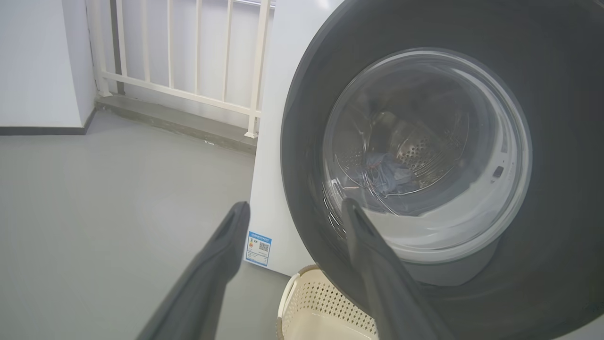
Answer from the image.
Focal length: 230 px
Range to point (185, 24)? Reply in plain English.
Point (185, 24) lies at roughly 1075 millimetres from the camera.
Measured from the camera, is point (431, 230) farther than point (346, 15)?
yep
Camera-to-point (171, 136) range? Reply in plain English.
From where the picture was taken, point (171, 136) is about 1213 millimetres away.
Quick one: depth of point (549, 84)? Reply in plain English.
The range from the camera to point (549, 84) is 314 millimetres.
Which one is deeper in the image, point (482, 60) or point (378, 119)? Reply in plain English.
Checking point (378, 119) against point (482, 60), the farther from the camera turns out to be point (378, 119).
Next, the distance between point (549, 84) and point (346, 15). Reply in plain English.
The distance from point (549, 84) to point (346, 15) is 319 millimetres.
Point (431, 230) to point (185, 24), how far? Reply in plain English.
Straight-line distance, point (431, 230) to point (185, 24): 1315 millimetres.
